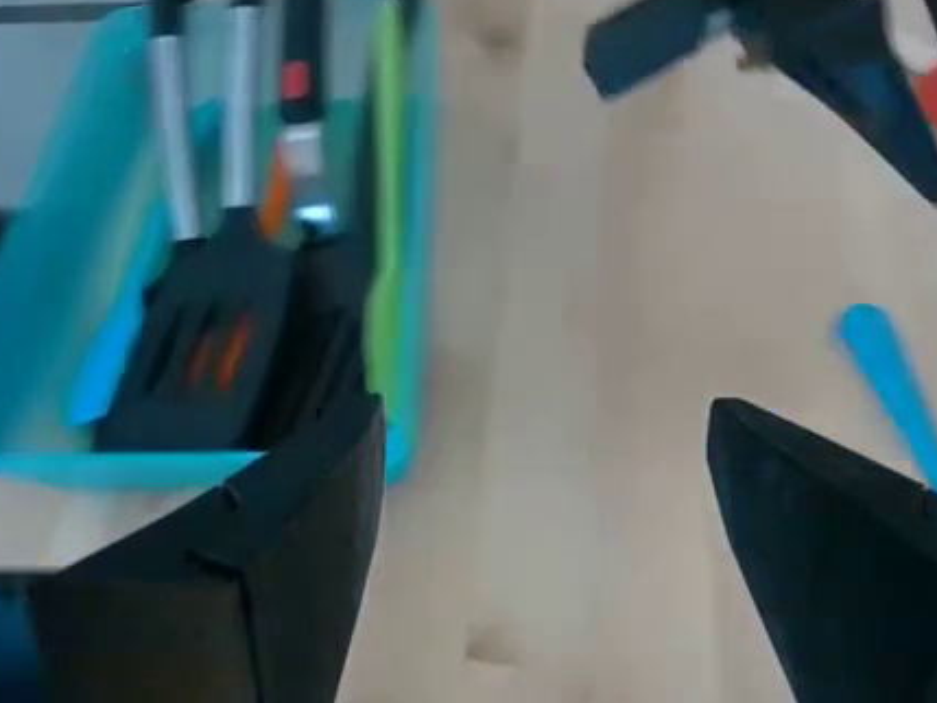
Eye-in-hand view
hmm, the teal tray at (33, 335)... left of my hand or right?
left

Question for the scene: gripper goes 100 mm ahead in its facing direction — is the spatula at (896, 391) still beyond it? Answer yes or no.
yes

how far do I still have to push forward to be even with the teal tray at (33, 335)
~21 cm

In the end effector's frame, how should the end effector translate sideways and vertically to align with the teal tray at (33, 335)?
left 22 cm; down 7 cm

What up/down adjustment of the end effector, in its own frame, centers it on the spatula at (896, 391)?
down 8 cm

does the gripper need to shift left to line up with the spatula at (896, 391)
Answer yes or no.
no

